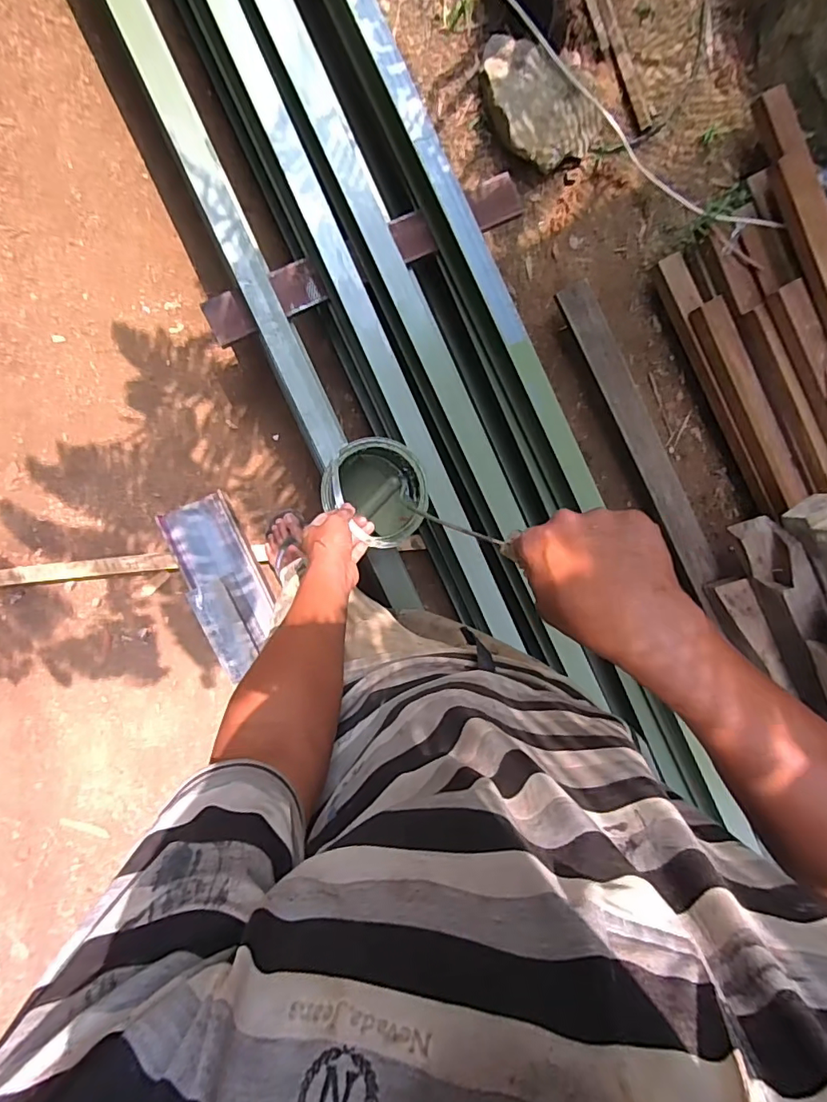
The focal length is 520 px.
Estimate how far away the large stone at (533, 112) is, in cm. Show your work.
Endpoints: (483, 48), (585, 157)
Actual size: about 36.9 cm
Apparent size = sqrt((585 - 483)^2 + (157 - 48)^2) = 149 px
Distance from the camera = focal length * actual size / apparent size = 520 * 36.9 / 149 = 128.8 cm
